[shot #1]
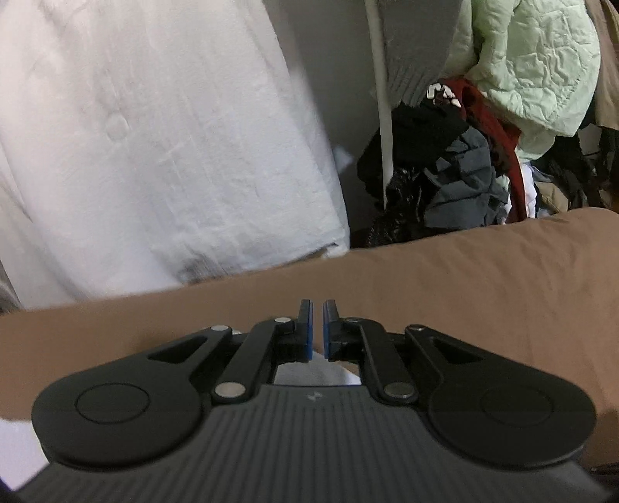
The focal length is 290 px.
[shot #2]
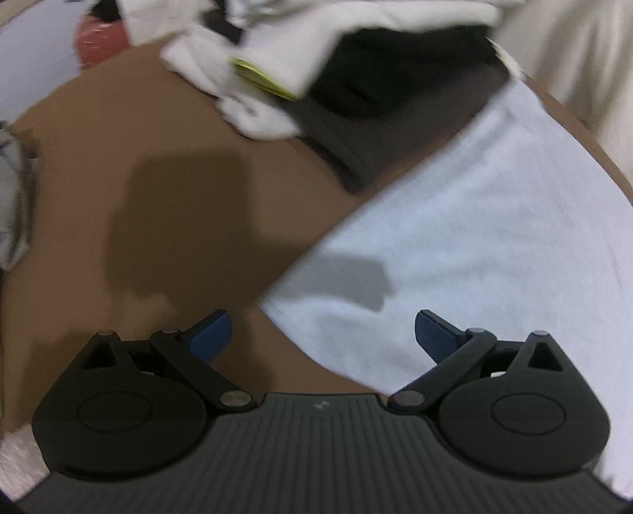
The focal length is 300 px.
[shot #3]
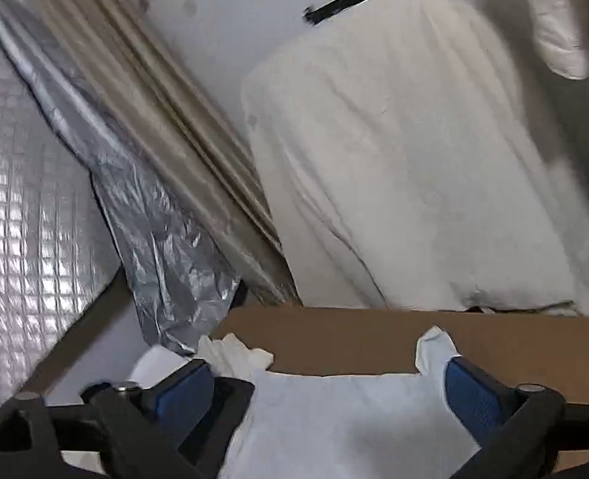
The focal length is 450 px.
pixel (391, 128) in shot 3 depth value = 85.6 cm.
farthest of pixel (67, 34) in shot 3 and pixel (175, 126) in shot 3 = Pixel (175, 126) in shot 3.
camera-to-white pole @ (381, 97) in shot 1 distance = 40.3 cm.
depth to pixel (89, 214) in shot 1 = 32.1 cm.
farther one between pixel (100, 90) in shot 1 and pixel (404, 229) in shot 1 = Pixel (404, 229) in shot 1.
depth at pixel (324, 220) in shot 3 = 109.3 cm.
